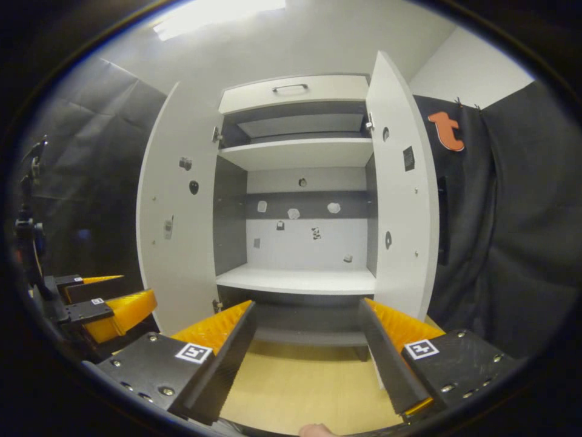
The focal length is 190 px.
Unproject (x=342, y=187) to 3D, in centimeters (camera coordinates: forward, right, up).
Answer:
(60.0, 17.1, 12.2)

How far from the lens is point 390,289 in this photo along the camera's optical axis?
0.255 m

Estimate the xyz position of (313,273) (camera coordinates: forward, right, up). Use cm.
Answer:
(54.3, 6.7, -19.1)

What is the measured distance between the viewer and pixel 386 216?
313 mm

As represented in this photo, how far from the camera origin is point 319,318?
480 mm

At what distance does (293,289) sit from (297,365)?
0.268 metres

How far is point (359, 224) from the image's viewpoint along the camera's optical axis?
0.584 metres

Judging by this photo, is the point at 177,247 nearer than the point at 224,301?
Yes

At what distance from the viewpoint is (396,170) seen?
0.805 ft

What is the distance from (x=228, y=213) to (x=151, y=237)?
0.317 m

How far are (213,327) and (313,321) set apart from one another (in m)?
0.476

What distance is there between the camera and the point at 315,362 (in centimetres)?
34.4

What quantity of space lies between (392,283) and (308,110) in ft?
1.710

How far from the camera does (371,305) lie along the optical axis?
4.63 inches

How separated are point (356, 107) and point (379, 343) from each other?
549mm

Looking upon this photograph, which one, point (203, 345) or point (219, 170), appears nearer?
point (203, 345)

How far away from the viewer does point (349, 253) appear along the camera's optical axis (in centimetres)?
58.8

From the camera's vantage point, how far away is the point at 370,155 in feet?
1.517

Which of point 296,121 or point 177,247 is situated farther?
point 296,121

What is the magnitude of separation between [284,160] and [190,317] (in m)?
0.558

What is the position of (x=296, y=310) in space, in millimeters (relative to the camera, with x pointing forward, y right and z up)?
(536, 14, -342)

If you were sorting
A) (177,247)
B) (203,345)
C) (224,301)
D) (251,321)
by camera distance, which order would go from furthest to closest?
(224,301) > (177,247) > (251,321) > (203,345)

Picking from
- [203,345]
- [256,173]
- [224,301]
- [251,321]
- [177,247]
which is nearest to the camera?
[203,345]
